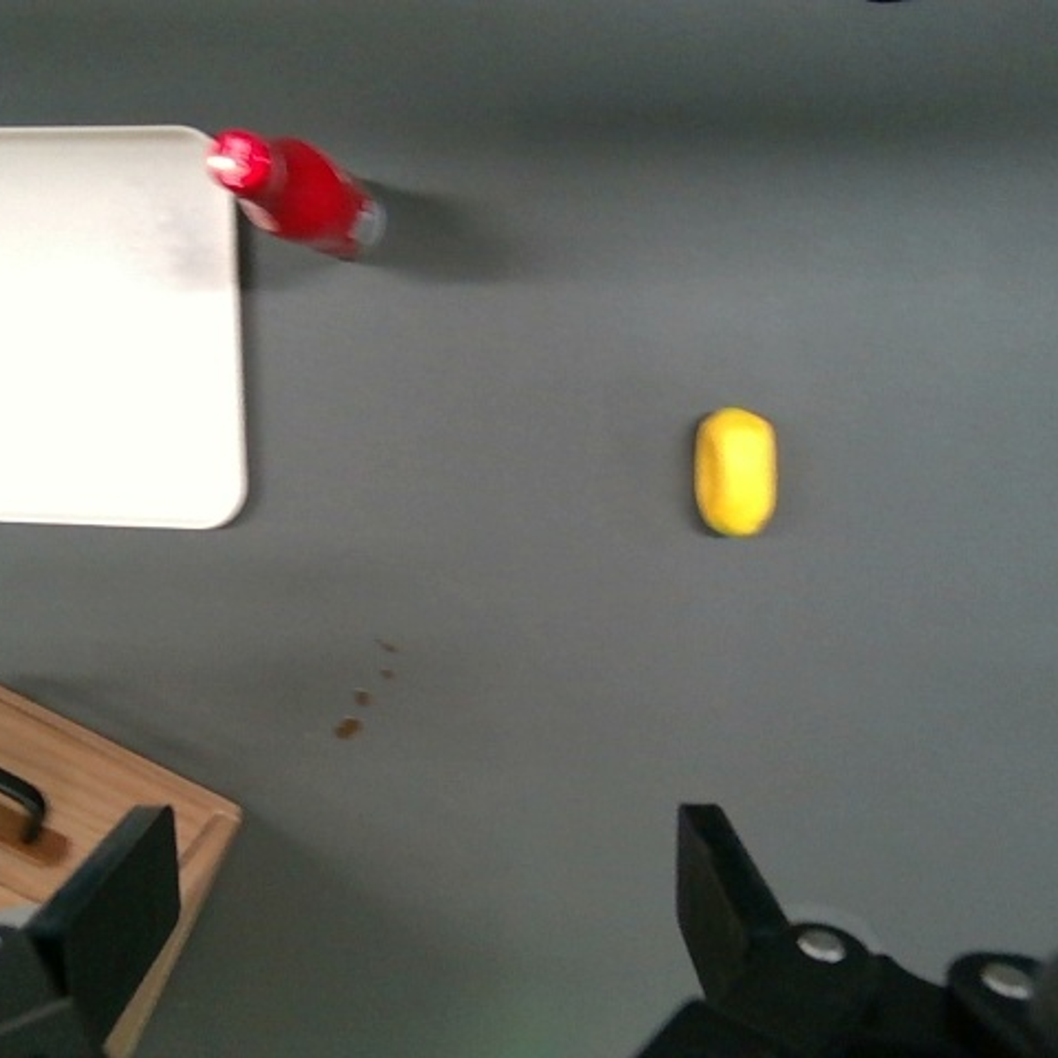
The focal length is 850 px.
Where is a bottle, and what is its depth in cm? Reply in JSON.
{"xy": [296, 197], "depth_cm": 42.2}
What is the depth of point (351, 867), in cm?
65.1
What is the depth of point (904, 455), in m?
0.554
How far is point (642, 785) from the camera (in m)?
0.617
